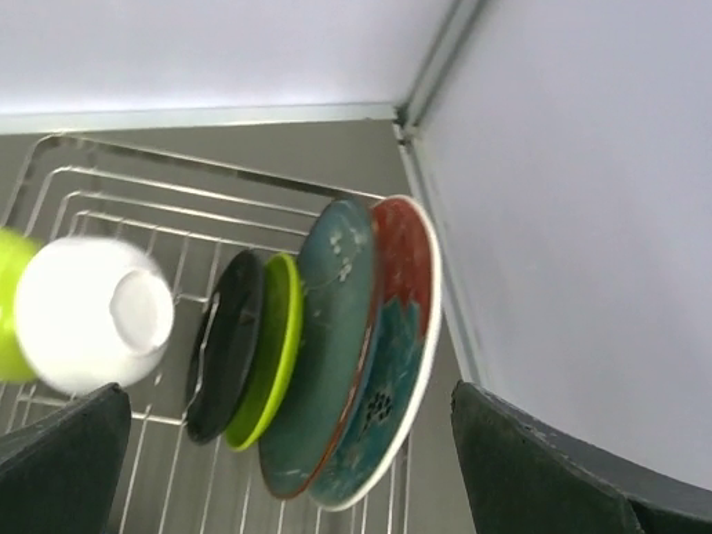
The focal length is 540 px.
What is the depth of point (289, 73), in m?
0.560
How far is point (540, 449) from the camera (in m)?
0.096
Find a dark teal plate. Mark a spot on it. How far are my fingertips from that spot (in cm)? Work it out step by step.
Where the fingertips would meet: at (289, 392), depth ≈ 14.9 cm
Dark teal plate: at (338, 262), depth ≈ 39.4 cm
Ahead = object depth - fingertip depth = 39.4 - 14.9 = 24.5 cm
Right of the fingertips ≈ 2.9 cm
Down from the fingertips ≈ -6.1 cm
Straight-line distance = √(ahead² + right² + down²) = √(24.5² + 2.9² + (-6.1)²) = 25.4 cm
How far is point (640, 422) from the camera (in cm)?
38.6
